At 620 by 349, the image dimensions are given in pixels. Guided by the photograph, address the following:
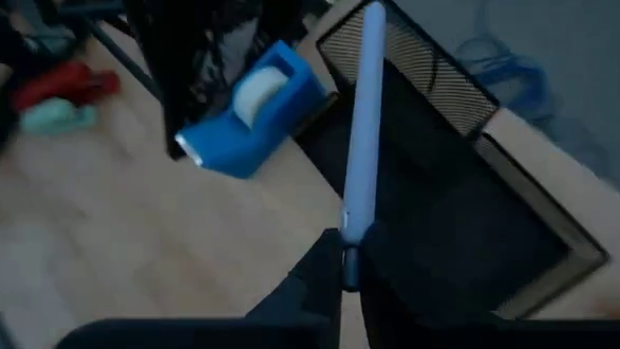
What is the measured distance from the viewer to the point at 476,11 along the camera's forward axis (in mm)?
1116

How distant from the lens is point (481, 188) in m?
0.258

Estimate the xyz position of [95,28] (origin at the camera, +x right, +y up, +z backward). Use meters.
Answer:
(-0.374, 0.255, -0.603)

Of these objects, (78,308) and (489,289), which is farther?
(78,308)

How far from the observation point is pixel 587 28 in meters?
1.018

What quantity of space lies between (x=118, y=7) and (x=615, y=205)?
24.95 inches

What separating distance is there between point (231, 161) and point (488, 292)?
0.740ft

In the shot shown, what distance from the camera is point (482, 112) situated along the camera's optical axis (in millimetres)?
270

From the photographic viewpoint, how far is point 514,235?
0.247 meters

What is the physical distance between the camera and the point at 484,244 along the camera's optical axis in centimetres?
25.2

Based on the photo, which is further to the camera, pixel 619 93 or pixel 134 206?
pixel 619 93

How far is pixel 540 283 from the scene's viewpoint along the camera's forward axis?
0.792 feet

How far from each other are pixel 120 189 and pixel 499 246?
1.758 ft

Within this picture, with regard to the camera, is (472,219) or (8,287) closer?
(472,219)

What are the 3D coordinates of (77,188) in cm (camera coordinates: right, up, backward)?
(-39.1, -2.4, -57.9)

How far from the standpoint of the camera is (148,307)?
512 mm

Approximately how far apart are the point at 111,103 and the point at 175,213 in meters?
0.229

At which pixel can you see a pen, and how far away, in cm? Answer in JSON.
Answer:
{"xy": [364, 127], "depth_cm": 11.9}
